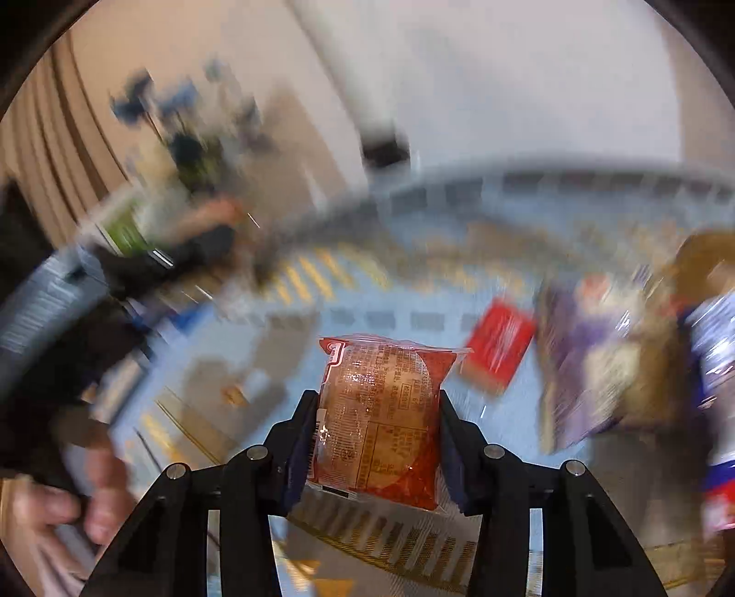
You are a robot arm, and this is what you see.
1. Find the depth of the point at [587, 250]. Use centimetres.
about 16.7 centimetres
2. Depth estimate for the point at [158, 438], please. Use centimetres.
about 25.8 centimetres
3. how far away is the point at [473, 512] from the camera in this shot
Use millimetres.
about 61 millimetres
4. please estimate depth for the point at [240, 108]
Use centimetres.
about 25.1 centimetres
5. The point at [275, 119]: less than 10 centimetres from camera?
no
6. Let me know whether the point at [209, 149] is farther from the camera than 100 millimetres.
yes
